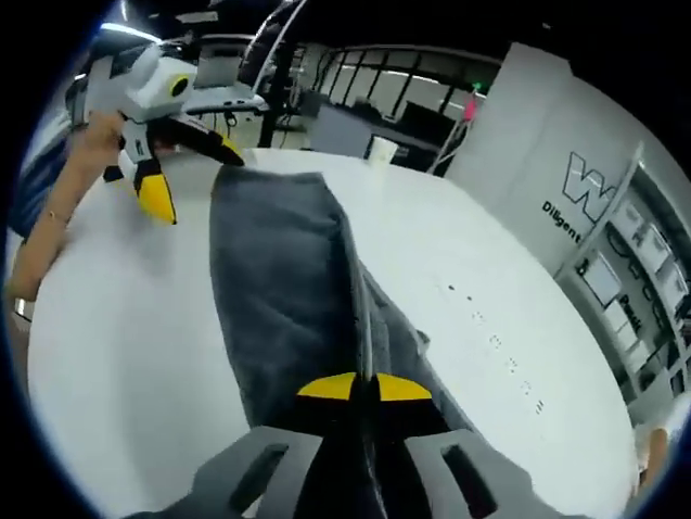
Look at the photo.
### Is the spot at pixel x=229, y=400 or the spot at pixel x=321, y=397 the nearer one?
spot at pixel x=321, y=397

### Measure the straight-line distance from the spot at pixel x=512, y=169 to the spot at pixel x=229, y=400. Give it in m. Number only.
2.611

### the depth at the spot at pixel x=322, y=180, in m? Number only.
0.376

### What is the true 3D distance from the spot at pixel x=321, y=397 to the spot at pixel x=245, y=198, in m? Number only.
0.284

